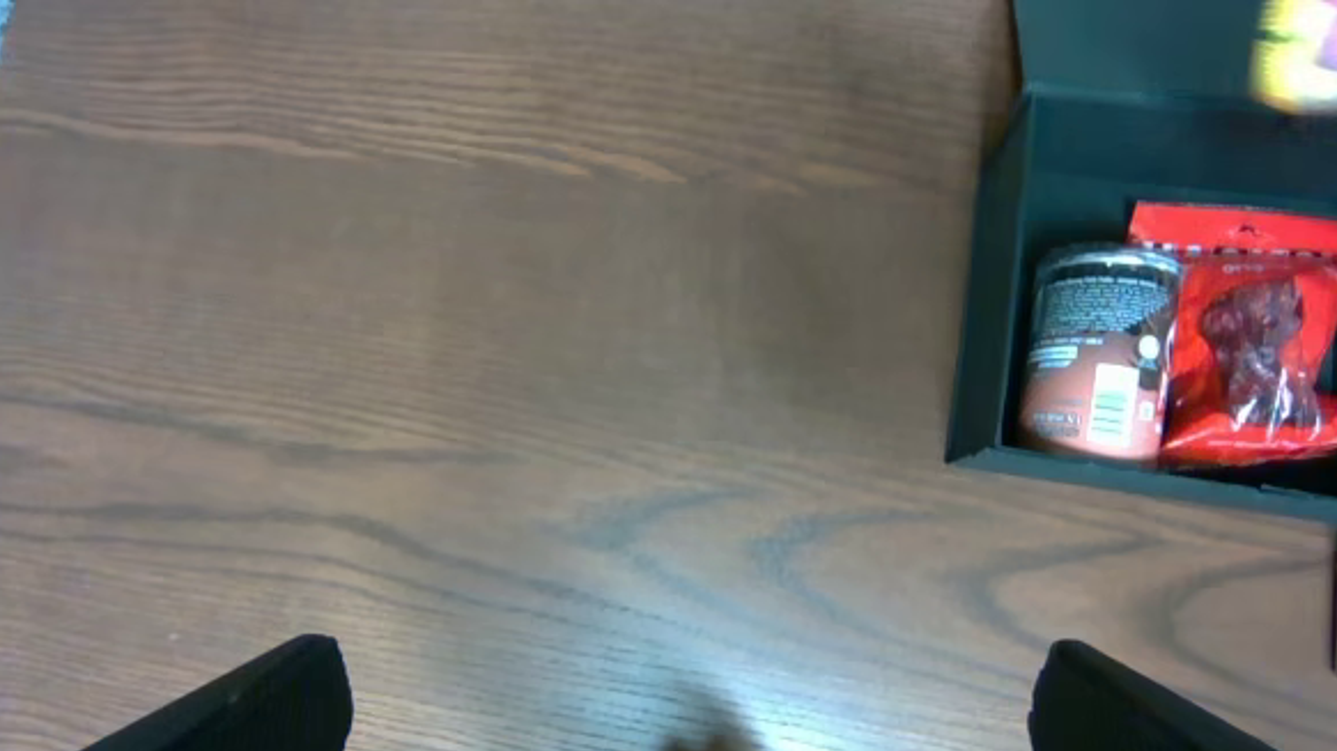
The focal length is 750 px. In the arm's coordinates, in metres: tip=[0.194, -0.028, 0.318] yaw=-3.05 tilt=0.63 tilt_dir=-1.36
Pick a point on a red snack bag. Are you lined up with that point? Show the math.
Red snack bag: pixel (1271, 262)
Where the gripper would land if lowered straight down: (731, 574)
Gap right in the picture ≈ 0.277 m
Gap up in the picture ≈ 0.161 m
Picture right, in the arm's axes = (cos(yaw), sin(yaw)) = (cos(-3.05), sin(-3.05)) = (-0.996, -0.091)
Picture up, in the arm's axes = (-sin(yaw), cos(yaw)) = (0.091, -0.996)
Move = gap right · picture right + gap up · picture up = 0.277 · (-0.996, -0.091) + 0.161 · (0.091, -0.996) = (-0.261, -0.186) m
Goal = tip + move = (0.194, -0.028) + (-0.261, -0.186) = (-0.067, -0.214) m
Length of the move = √((-0.261)² + (-0.186)²) = 0.320 m
Lined up (within 0.02 m)? 0.320 ≥ 0.02, so no
